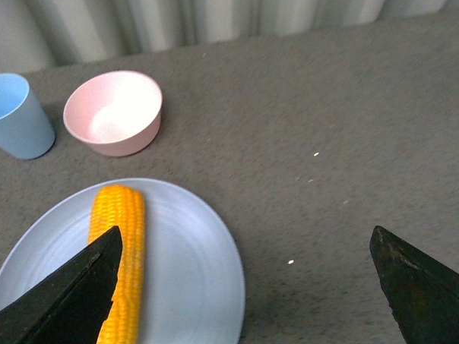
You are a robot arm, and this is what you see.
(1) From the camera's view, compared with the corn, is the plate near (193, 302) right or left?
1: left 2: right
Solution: 2
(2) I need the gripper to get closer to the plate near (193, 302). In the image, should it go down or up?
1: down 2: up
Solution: 1
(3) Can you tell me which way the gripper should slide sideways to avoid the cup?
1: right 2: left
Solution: 1
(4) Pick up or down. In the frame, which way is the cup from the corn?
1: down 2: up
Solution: 2
